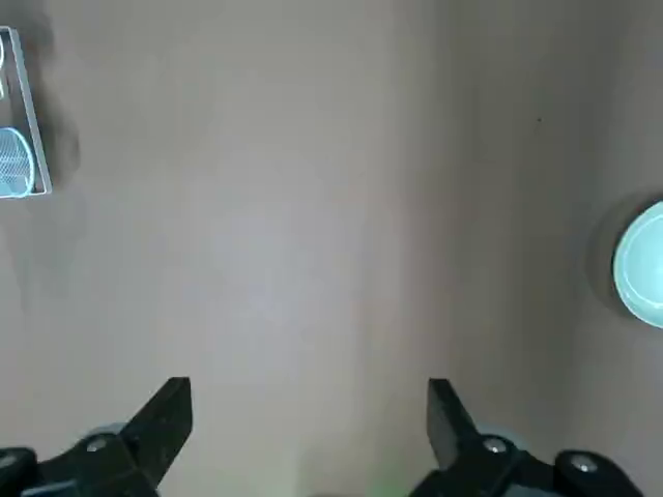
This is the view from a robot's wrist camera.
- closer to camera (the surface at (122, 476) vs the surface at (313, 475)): The surface at (122, 476).
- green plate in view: Yes.
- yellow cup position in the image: Not in the image.
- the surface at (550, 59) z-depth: 53.7 cm.
